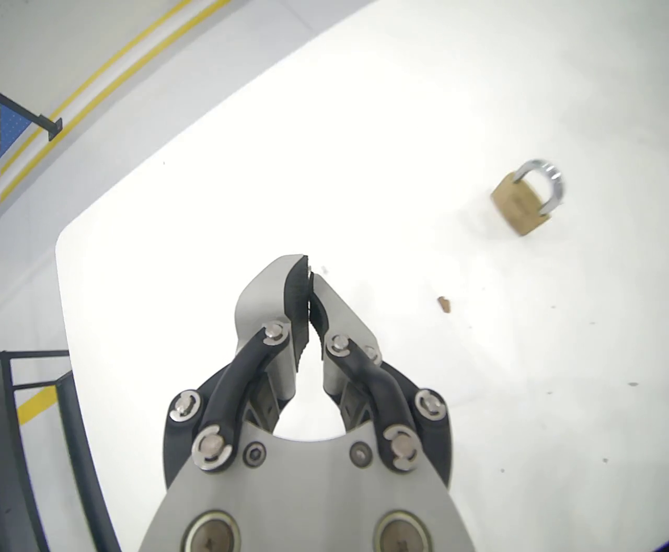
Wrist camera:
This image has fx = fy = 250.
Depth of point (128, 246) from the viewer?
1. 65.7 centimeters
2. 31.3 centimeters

2

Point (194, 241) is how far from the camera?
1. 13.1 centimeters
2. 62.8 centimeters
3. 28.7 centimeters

3

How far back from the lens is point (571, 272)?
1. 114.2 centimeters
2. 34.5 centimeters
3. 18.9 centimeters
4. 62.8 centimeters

3

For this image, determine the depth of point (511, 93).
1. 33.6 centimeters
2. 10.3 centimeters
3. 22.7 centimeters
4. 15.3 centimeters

3

